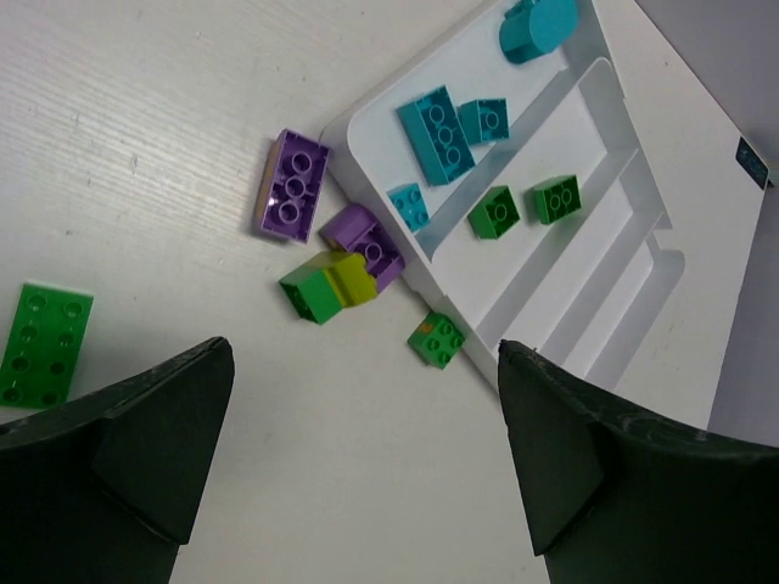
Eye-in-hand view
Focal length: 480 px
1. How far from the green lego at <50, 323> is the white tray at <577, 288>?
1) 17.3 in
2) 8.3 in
1
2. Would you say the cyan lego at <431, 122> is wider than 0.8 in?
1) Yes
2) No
1
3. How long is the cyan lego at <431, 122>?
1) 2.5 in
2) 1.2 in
1
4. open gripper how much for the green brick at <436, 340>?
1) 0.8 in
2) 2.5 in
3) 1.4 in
3
